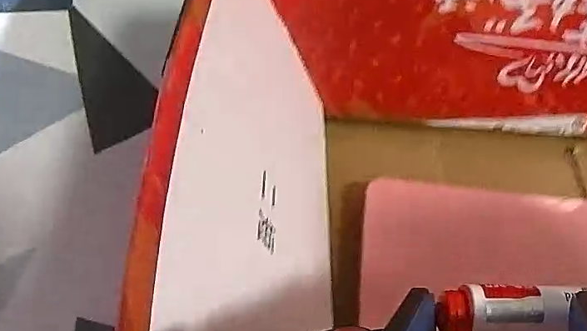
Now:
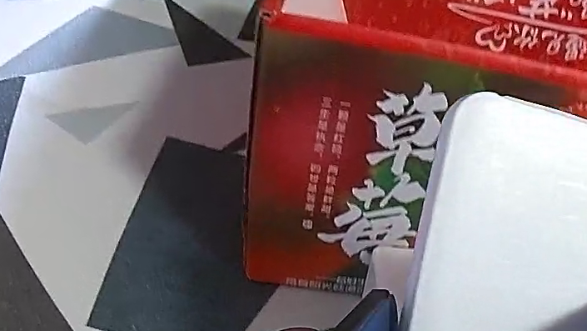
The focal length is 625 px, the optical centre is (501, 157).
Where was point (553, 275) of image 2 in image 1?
out of view
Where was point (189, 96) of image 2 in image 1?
[99, 221]
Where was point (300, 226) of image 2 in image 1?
out of view
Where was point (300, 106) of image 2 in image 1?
out of view
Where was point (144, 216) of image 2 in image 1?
out of view
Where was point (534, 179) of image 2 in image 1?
out of view
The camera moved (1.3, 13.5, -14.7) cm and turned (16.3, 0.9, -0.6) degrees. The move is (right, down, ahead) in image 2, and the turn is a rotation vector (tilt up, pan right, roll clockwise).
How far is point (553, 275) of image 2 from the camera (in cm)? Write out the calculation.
Same point in image 1: out of view, so can't triangulate
Estimated depth ≈ 14.6 cm
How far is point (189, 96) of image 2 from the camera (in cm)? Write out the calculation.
Same point in image 1: (99, 221)
Lens distortion: too large to triangulate
Estimated depth ≈ 37.2 cm
